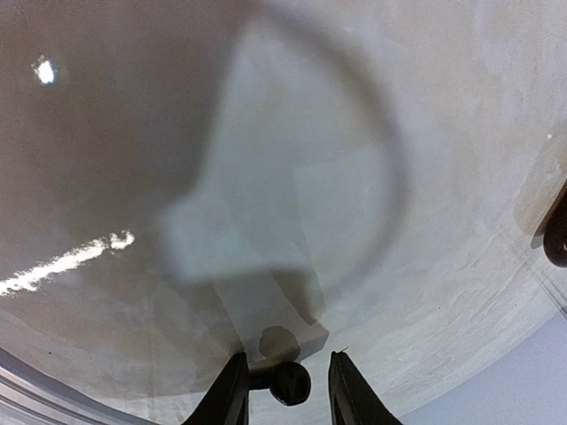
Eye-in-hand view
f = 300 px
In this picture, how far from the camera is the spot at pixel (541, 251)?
roughly 5 inches
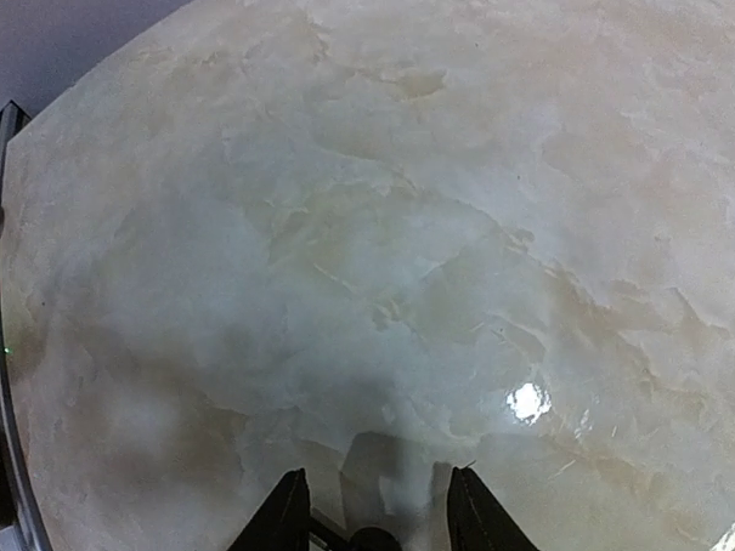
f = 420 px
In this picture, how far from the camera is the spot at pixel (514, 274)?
roughly 5 inches
